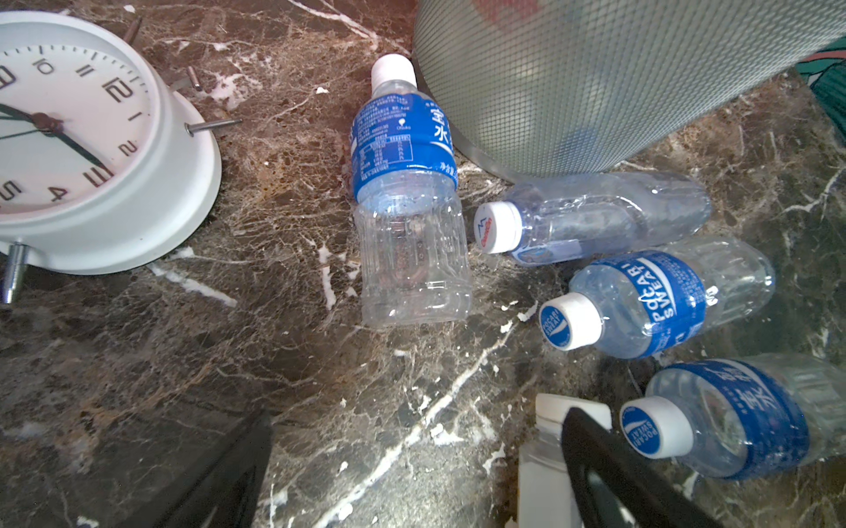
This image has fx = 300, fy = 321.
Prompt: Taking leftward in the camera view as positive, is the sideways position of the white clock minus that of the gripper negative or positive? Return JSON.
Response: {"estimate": "positive"}

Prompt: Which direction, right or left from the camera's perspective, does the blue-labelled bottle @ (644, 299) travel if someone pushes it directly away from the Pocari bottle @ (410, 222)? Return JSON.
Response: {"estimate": "right"}

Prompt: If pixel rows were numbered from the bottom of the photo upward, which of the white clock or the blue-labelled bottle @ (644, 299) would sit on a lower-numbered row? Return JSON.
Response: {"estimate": "the blue-labelled bottle"}

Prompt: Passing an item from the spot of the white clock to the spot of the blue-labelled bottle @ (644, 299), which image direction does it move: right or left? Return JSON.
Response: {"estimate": "right"}

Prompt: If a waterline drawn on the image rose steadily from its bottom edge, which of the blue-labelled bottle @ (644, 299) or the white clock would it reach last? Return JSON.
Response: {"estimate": "the white clock"}

